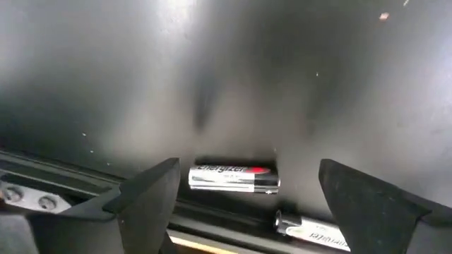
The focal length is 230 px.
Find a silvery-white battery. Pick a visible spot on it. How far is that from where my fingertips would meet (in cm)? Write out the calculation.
Where the fingertips would meet: pixel (249, 169), depth ≈ 11.0 cm
Silvery-white battery: pixel (229, 178), depth ≈ 12.5 cm
Ahead = object depth - fingertip depth = 12.5 - 11.0 = 1.5 cm
Right of the fingertips ≈ -0.9 cm
Down from the fingertips ≈ 0.8 cm
Total distance = sqrt(ahead^2 + right^2 + down^2) = sqrt(1.5^2 + (-0.9)^2 + 0.8^2) = 1.9 cm
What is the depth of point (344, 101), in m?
0.12
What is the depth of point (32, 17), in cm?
10.7
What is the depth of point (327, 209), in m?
0.15
